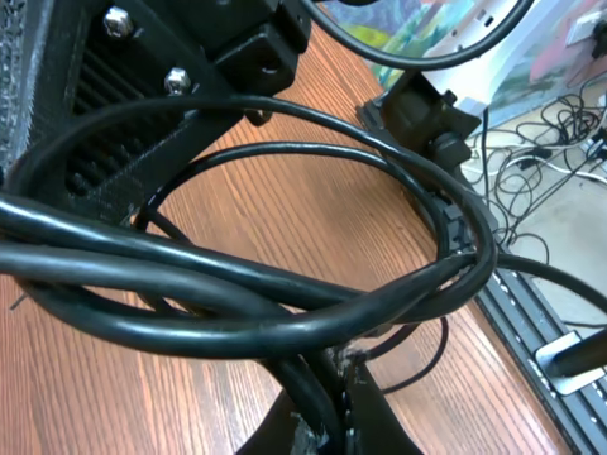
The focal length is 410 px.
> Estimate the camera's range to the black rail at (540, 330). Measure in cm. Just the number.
39.4
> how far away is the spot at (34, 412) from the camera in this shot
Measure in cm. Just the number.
46.9
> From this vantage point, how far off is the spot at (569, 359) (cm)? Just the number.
35.1
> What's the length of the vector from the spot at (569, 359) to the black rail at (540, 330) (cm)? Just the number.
4.7
